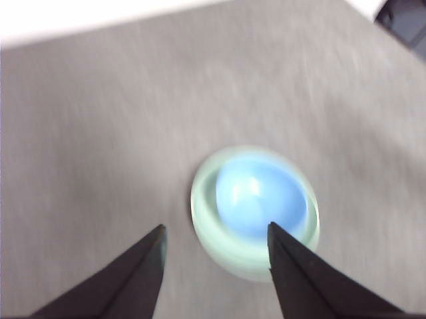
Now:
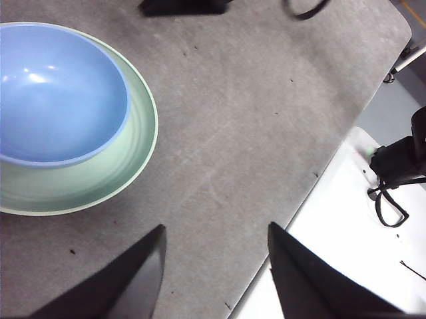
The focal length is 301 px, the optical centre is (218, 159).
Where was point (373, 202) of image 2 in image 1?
out of view
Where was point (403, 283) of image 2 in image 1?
out of view
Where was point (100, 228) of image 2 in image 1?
out of view
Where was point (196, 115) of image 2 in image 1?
hidden
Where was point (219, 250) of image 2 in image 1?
out of view
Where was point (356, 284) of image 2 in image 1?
on the gripper
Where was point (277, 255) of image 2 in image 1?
on the gripper
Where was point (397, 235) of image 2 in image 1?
out of view
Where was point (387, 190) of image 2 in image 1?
out of view
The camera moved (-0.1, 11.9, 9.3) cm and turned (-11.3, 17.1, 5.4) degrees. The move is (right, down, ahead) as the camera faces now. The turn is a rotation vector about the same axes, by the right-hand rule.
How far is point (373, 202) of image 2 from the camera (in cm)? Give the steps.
Match in image 1: out of view, so can't triangulate
Depth by eye ≈ 46.4 cm
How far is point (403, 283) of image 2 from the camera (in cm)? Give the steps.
Match in image 1: out of view, so can't triangulate
Depth by eye ≈ 42.9 cm
